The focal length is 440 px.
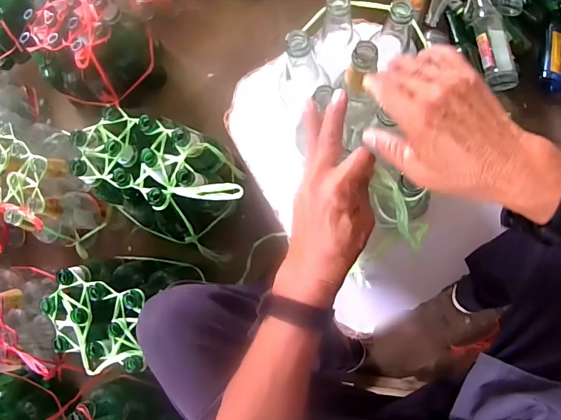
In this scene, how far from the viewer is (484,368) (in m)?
0.409

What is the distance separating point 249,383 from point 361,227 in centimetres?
17.2

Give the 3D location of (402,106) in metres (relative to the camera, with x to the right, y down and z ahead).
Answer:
(0.089, -0.075, 0.307)

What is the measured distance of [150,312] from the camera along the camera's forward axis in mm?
421

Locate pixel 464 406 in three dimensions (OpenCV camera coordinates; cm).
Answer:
(19.7, 22.2, 42.1)

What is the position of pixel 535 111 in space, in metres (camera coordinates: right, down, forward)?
(0.574, -0.208, 0.851)

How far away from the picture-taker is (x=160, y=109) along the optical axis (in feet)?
3.125

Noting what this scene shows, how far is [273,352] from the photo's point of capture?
1.230ft

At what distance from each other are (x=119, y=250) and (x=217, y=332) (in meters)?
0.531

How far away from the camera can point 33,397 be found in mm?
763

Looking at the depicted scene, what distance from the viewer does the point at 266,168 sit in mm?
682

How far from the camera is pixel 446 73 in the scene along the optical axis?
1.010 feet

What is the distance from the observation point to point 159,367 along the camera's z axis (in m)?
0.410

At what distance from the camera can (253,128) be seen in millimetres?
699
